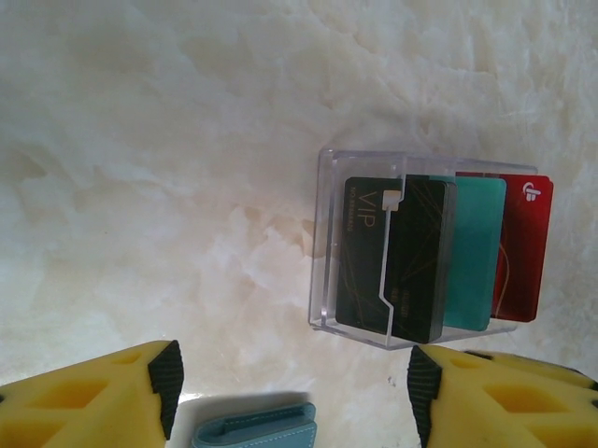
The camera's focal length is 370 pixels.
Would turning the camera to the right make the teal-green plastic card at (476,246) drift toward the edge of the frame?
no
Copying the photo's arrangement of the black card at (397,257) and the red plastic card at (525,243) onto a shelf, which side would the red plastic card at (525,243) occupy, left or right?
right
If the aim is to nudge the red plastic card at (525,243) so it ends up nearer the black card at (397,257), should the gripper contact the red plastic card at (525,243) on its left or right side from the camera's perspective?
right
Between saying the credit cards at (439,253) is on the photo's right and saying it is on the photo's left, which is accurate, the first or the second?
the first
